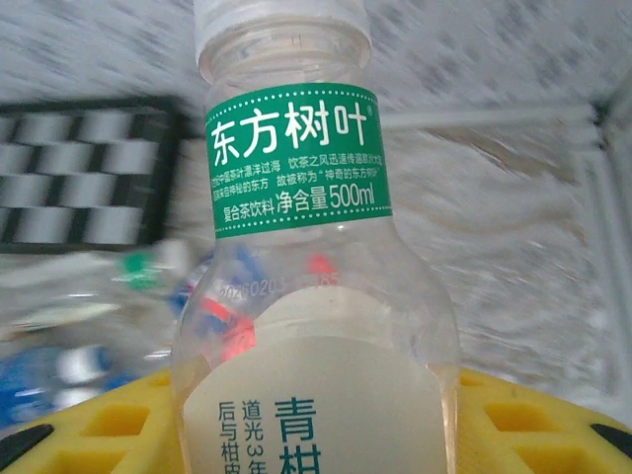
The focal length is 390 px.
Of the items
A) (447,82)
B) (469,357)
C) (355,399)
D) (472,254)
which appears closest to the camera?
(355,399)

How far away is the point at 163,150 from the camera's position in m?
0.414

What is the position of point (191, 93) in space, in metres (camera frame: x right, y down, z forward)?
(-0.146, -0.167, 0.443)

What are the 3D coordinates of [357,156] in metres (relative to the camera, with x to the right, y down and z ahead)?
(0.008, -0.016, 0.079)

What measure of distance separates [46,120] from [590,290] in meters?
0.605

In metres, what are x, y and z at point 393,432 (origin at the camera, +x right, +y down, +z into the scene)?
(0.013, 0.033, 0.065)

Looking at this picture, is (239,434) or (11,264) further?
(11,264)

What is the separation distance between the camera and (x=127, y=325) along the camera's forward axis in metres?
0.395

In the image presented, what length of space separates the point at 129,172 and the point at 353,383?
0.413 meters

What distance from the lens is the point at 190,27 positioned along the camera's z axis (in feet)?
1.175

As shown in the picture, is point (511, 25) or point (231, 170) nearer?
point (231, 170)

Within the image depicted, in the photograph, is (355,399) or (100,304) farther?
(100,304)

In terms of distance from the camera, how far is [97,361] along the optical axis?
0.347m

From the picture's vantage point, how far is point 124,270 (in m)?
0.365

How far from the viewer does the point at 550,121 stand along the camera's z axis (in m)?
0.412

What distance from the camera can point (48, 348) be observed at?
358 mm

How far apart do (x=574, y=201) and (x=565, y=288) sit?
0.089m

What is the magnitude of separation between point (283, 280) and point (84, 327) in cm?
41.4

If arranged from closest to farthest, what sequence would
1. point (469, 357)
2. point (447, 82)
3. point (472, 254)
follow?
point (469, 357) → point (472, 254) → point (447, 82)

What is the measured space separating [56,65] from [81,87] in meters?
0.033

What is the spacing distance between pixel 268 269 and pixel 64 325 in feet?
1.326

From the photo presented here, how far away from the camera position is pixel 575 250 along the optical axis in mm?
358

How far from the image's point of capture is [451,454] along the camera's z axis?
7.0 cm
